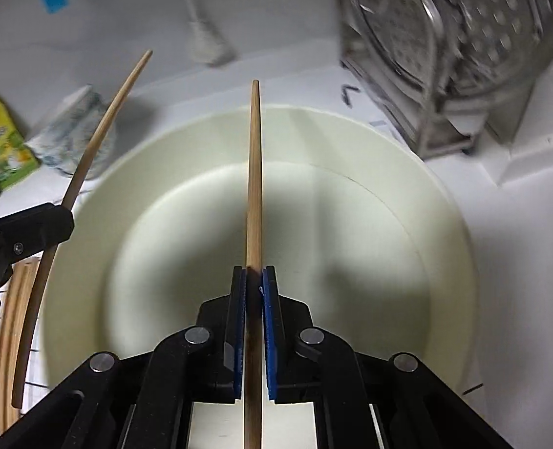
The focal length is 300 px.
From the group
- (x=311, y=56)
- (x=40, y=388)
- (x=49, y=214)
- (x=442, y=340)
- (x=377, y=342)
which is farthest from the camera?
(x=311, y=56)

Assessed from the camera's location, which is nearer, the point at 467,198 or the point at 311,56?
the point at 467,198

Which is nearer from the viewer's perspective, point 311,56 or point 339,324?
point 339,324

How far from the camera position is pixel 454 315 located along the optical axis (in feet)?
0.48

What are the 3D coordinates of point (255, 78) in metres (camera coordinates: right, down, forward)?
(-0.028, -0.212, 0.400)

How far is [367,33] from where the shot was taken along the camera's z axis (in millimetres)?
289

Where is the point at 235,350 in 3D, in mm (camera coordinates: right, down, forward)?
(-11, 35, 77)

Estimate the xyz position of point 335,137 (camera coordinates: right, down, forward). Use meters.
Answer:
(0.048, -0.069, 0.229)

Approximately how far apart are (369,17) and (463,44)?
15.0 centimetres

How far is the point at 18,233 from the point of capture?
9.4 centimetres

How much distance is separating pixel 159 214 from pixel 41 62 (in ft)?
1.09

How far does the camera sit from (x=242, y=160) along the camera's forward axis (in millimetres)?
275

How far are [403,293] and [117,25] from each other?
1.456 ft

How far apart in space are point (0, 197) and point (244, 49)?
1.736 feet

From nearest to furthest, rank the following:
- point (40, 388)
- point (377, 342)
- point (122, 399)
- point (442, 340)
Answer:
point (122, 399) < point (442, 340) < point (377, 342) < point (40, 388)

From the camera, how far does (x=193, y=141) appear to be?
253 mm

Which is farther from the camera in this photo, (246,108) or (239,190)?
(239,190)

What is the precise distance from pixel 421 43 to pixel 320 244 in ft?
0.65

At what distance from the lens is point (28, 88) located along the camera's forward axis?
318 mm

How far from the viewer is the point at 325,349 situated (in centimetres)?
7.6

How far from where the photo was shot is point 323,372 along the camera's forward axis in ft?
0.22

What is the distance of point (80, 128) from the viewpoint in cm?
28.2
